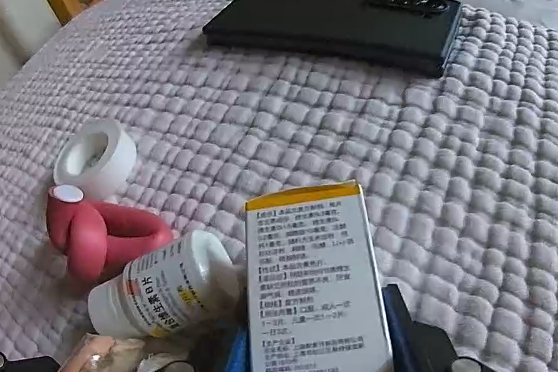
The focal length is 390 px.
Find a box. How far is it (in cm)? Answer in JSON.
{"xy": [315, 300], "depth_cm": 9.3}
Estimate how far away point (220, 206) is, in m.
0.16
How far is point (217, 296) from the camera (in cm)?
11.7
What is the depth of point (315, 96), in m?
0.19
